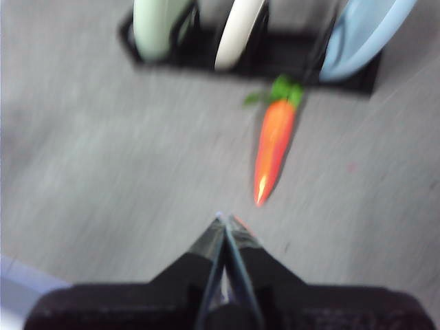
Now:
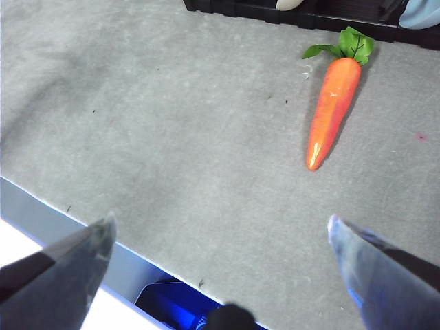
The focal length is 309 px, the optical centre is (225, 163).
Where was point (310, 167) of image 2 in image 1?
[259, 201]
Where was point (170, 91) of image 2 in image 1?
[120, 141]
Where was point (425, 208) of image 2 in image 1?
[363, 229]
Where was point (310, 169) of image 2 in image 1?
[259, 203]
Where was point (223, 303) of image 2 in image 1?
out of view
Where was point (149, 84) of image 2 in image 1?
[98, 136]
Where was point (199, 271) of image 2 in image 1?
hidden
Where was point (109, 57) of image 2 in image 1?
[57, 113]
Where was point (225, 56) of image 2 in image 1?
[172, 107]
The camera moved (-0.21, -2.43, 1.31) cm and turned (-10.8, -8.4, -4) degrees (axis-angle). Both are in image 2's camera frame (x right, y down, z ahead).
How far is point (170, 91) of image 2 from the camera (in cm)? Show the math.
Same point in image 1: (120, 141)
Lens distortion: small
Corrected for the turn = (120, 141) rotated by (10.8, 8.4, 4) degrees = (170, 77)
Parallax in y = 77 - 91 = -14 px
Pixels from centre = 77 - 163 = -86 px
Depth = (focal length * move down - pixels from centre * move ahead) / parallax = (309 * (-2.43) - (-86) * 1.31) / (-14) = (-750.87 - (-112.66)) / (-14) = -638.21 / (-14) = 45.6 cm
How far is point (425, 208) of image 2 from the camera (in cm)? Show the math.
Same point in image 1: (363, 229)
Lens distortion: small
Corrected for the turn = (363, 229) rotated by (10.8, 8.4, 4) degrees = (414, 184)
Parallax in y = 184 - 208 = -24 px
Pixels from centre = 184 - 163 = 21 px
Depth = (focal length * move down - pixels from centre * move ahead) / parallax = (309 * (-2.43) - 21 * 1.31) / (-24) = (-750.87 - 27.51) / (-24) = -778.38 / (-24) = 32.4 cm
